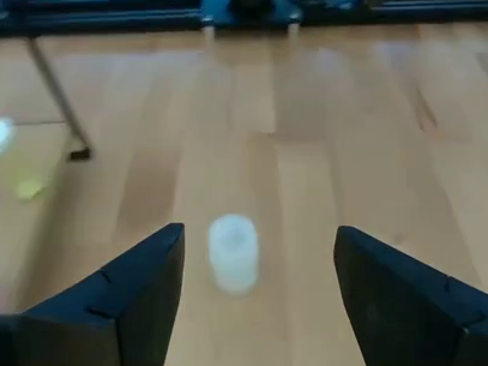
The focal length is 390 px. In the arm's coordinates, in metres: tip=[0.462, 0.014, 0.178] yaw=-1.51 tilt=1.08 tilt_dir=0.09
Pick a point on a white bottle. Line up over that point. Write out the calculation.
White bottle: at (232, 237)
Where the gripper would land: below the image
Gap right in the image ≈ -0.014 m
Gap up in the image ≈ 0.083 m
Image right, in the arm's axes = (cos(yaw), sin(yaw)) = (cos(-1.51), sin(-1.51)) = (0.061, -0.998)
Image up, in the arm's axes = (-sin(yaw), cos(yaw)) = (0.998, 0.061)
Move = gap right × image right + gap up × image up = -0.014 × (0.061, -0.998) + 0.083 × (0.998, 0.061) = (0.082, 0.019) m
Goal = tip + move = (0.462, 0.014) + (0.082, 0.019) = (0.544, 0.033) m
Length of the move = √(0.082² + 0.019²) = 0.084 m
Lined up before the move (within 0.02 m)? 0.084 ≥ 0.02, so no
